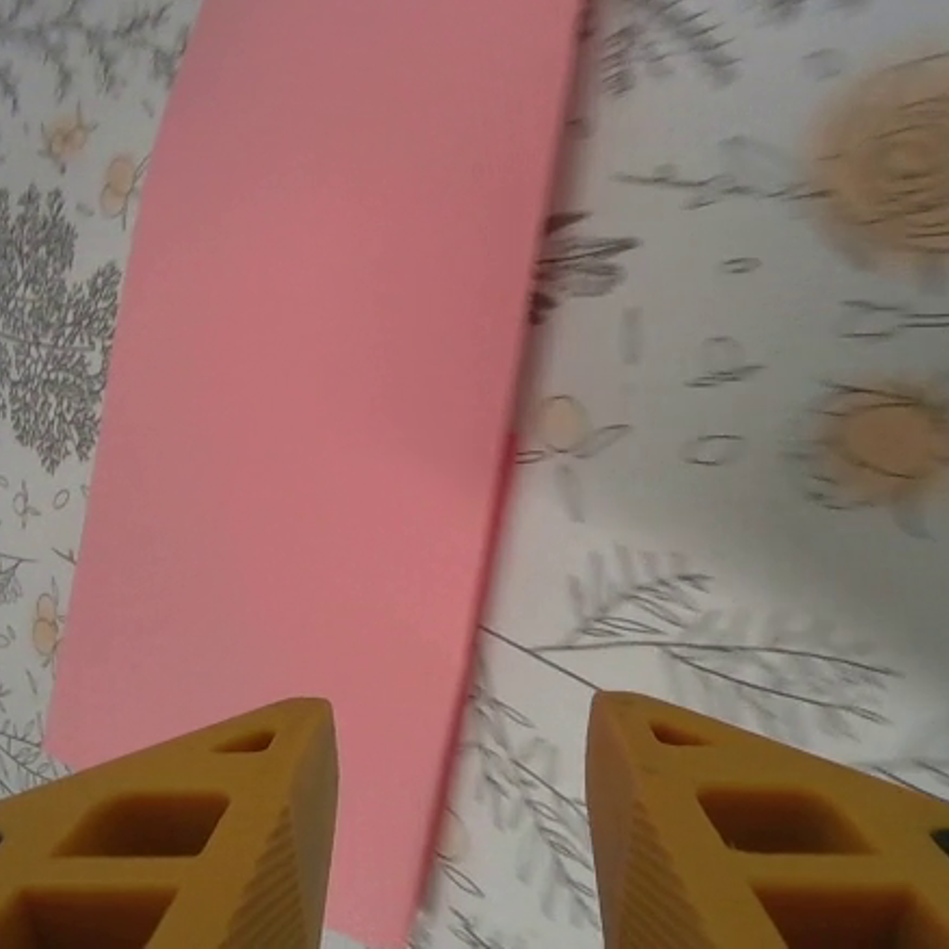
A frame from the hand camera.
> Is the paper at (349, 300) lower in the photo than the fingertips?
No.
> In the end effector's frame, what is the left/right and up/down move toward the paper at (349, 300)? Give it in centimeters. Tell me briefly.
Shift 2.1 centimetres left and 2.3 centimetres up.
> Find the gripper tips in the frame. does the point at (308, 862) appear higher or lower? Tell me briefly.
In the frame, the point at (308, 862) appears lower than the gripper tips.
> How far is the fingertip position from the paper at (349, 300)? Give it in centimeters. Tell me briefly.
The gap is 9.0 centimetres.
